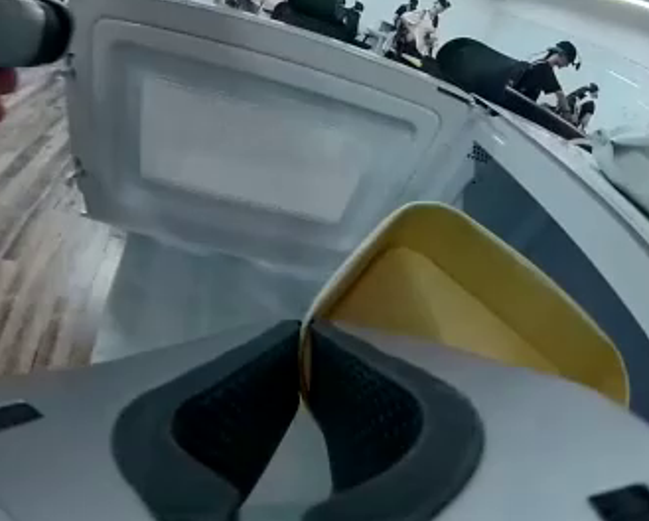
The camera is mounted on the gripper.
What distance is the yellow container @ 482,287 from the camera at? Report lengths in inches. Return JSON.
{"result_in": 6.3}
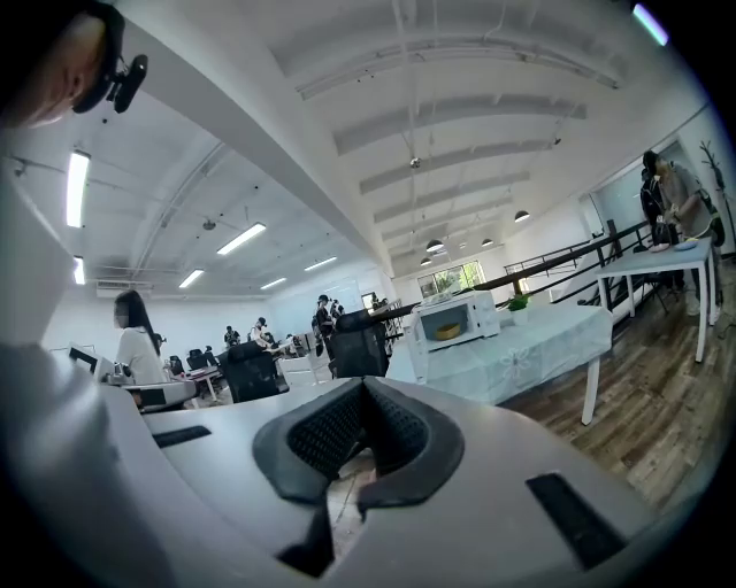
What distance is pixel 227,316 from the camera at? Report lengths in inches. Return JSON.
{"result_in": 198.0}
